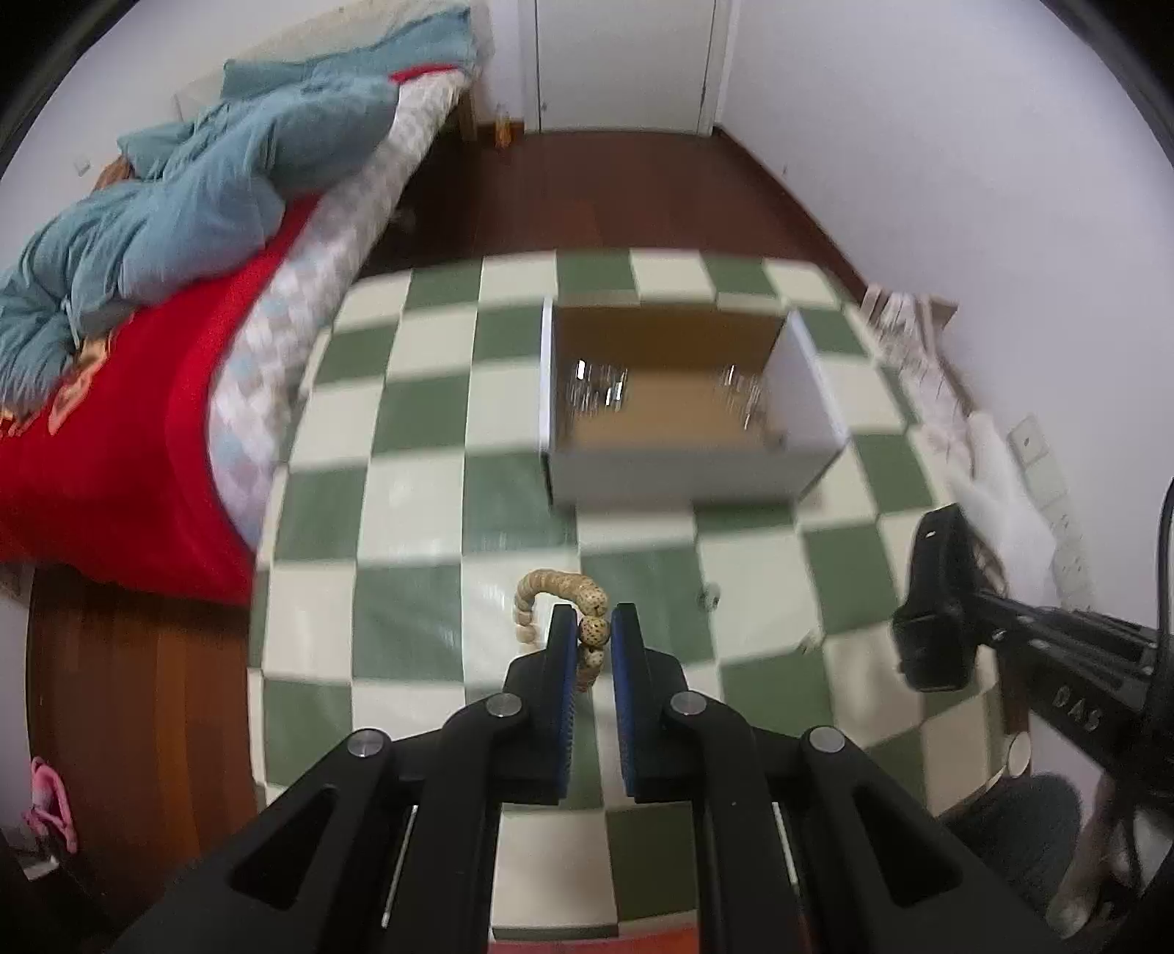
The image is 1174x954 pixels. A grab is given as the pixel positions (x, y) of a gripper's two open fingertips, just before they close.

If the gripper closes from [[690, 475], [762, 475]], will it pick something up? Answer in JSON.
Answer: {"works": false, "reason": "too_narrow"}

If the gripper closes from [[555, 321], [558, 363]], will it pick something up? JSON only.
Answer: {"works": false, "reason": "finger_hits_object"}

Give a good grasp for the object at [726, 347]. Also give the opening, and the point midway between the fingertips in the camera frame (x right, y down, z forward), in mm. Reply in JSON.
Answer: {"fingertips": [[714, 509], [715, 442]], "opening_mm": 47, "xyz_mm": [74, -14, 265]}

